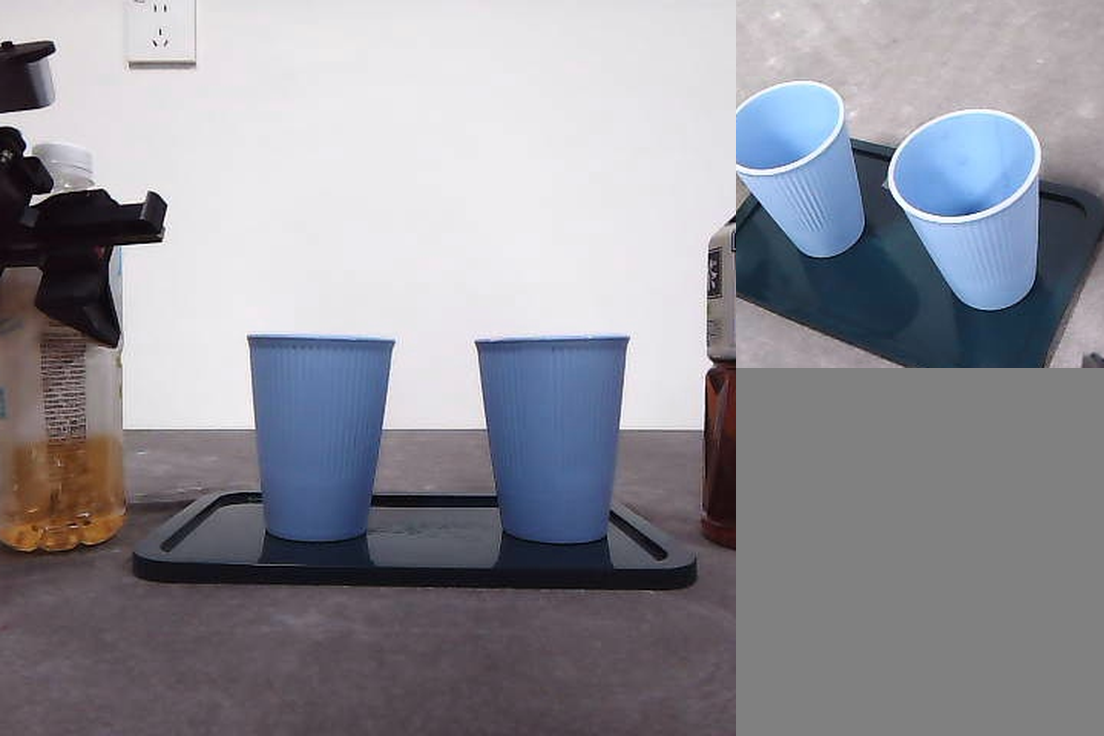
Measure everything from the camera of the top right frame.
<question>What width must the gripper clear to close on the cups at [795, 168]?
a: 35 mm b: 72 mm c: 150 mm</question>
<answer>b</answer>
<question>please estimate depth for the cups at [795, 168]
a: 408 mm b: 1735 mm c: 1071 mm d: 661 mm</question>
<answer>a</answer>
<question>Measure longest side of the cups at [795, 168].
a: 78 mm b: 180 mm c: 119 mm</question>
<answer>c</answer>
